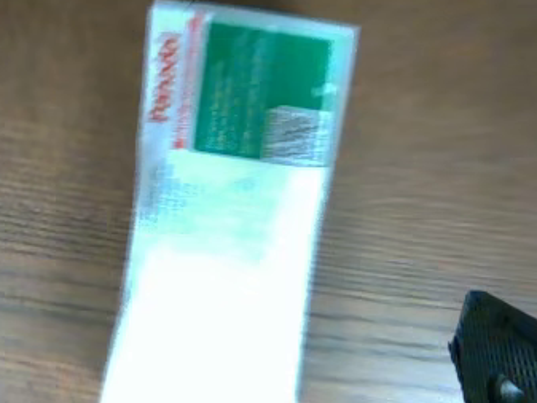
The real width of the green label is roughly 3.4 centimeters.
